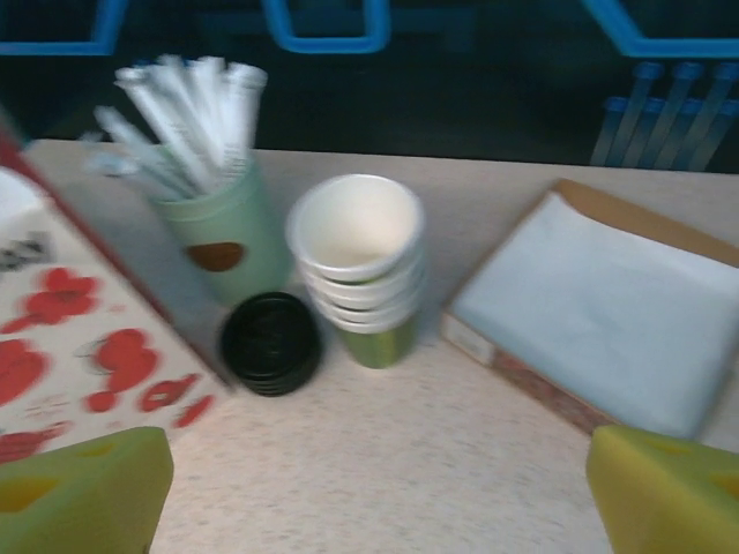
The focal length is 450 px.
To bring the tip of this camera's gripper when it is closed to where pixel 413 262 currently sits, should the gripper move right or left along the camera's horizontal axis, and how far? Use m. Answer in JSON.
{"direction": "right", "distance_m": 0.028}

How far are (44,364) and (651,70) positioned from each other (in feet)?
1.948

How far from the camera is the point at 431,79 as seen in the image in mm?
526

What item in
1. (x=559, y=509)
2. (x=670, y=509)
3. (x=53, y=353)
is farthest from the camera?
(x=559, y=509)

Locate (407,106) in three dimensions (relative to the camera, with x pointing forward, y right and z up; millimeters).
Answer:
(561, 45, 218)

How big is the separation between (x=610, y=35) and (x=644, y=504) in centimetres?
50.8

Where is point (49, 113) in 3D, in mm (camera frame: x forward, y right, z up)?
(714, -515, 268)

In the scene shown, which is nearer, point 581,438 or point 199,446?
point 581,438

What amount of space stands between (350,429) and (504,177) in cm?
36.7

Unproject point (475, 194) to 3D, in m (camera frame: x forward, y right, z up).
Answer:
(0.560, 0.129, 0.108)

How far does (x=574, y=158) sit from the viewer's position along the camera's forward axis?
1.855 ft

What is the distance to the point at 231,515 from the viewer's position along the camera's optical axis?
1.212ft

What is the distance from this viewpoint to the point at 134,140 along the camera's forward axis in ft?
1.320

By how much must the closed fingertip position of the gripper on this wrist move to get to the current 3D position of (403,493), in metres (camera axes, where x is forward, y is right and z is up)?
(0.272, 0.025, -0.137)

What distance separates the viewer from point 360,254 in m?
0.355

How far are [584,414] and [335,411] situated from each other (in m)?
0.210

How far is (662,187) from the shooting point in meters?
0.532

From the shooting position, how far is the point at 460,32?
0.480 m

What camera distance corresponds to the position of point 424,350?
1.444 ft

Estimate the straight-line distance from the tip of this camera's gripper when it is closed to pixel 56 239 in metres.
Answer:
0.228

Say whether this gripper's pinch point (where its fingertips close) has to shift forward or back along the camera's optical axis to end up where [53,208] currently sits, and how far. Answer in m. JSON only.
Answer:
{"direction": "forward", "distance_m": 0.137}

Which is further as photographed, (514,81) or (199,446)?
(514,81)

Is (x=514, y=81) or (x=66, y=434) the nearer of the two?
(x=66, y=434)

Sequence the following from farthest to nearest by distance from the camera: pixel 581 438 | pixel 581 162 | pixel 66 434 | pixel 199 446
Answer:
pixel 581 162, pixel 199 446, pixel 581 438, pixel 66 434

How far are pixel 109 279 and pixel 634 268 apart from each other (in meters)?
0.451

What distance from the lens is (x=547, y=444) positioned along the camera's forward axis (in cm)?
37.5

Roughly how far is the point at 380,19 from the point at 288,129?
0.204 meters
